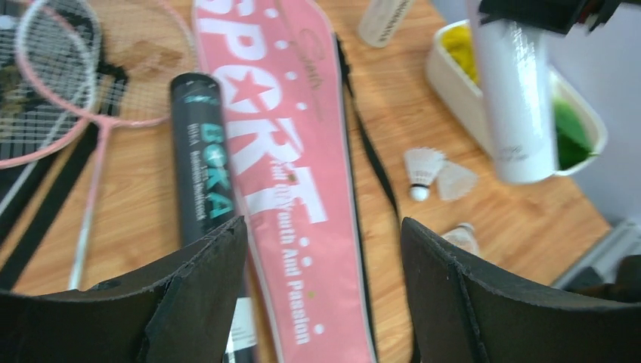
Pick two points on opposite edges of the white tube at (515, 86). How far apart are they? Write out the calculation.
Actual span ~ 17.1 cm
Edge pixels: (505, 21), (530, 182)
Apparent span = sqrt((530 - 505)**2 + (182 - 21)**2) = 163 px
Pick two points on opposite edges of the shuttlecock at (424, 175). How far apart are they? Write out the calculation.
Actual span ~ 7.8 cm
Edge pixels: (424, 147), (424, 199)
Apparent span = 199 - 147 = 52 px
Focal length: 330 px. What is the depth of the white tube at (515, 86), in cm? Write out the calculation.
Depth = focal length * actual span / apparent span = 330 * 17.1 / 163 = 34.6 cm
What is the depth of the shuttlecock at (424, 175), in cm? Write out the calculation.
Depth = focal length * actual span / apparent span = 330 * 7.8 / 52 = 49.5 cm
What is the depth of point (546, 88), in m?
0.33
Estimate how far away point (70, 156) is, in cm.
36.7
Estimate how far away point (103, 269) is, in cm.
33.5
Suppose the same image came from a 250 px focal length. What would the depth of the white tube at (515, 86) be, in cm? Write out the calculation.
Depth = focal length * actual span / apparent span = 250 * 17.1 / 163 = 26.2 cm
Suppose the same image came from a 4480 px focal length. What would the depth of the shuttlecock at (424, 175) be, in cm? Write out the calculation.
Depth = focal length * actual span / apparent span = 4480 * 7.8 / 52 = 672.0 cm
